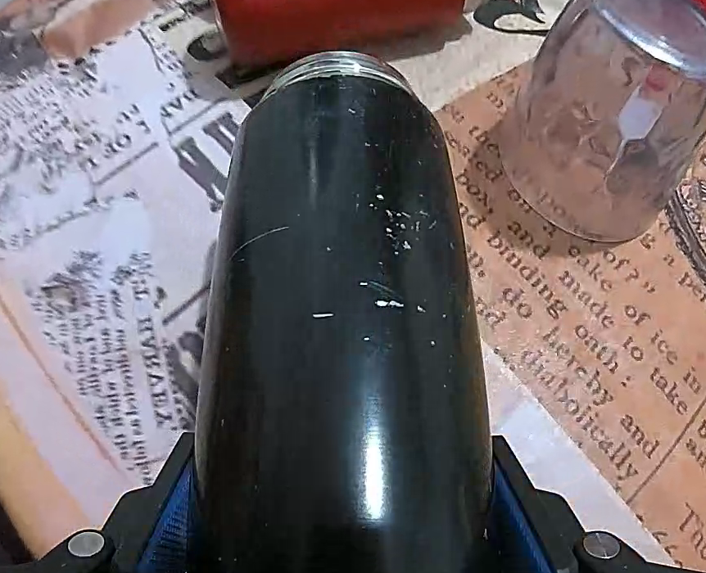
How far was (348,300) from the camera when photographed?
0.291 feet

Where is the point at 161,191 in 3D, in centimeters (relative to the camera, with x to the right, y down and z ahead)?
(-7.4, -3.8, 18.7)

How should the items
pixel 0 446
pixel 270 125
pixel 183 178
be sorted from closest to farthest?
pixel 270 125
pixel 0 446
pixel 183 178

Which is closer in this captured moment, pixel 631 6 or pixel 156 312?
pixel 631 6

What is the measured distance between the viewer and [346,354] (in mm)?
84

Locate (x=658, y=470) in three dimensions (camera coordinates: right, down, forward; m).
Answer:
(0.104, 0.060, 0.140)

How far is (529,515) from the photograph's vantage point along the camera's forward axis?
79mm

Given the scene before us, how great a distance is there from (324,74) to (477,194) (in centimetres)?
8.5

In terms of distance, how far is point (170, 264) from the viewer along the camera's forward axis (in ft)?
0.56

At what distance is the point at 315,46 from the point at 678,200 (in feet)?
0.56

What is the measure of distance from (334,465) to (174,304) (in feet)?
0.36

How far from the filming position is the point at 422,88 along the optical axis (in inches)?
8.17

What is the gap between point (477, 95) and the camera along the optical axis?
0.21 metres

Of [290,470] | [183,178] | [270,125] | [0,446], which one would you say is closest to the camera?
[290,470]

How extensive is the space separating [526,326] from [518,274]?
0.062ft

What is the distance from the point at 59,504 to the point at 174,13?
0.25m

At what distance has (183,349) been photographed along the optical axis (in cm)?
15.9

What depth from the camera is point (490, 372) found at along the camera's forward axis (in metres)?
0.15

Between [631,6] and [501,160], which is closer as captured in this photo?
[631,6]

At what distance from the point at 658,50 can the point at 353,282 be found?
11.1cm

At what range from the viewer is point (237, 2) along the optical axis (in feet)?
0.57

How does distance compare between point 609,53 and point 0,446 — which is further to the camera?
point 0,446

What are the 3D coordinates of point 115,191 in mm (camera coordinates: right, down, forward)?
(-96, -40, 188)
